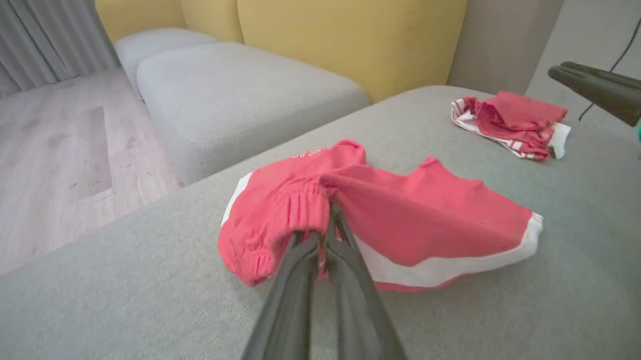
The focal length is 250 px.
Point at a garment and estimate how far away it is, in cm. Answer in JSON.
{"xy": [513, 119], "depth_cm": 37.7}
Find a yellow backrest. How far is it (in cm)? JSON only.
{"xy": [381, 41], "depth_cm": 69.4}
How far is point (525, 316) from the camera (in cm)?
21.0
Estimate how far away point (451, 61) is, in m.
0.816
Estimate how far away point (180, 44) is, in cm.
139.5
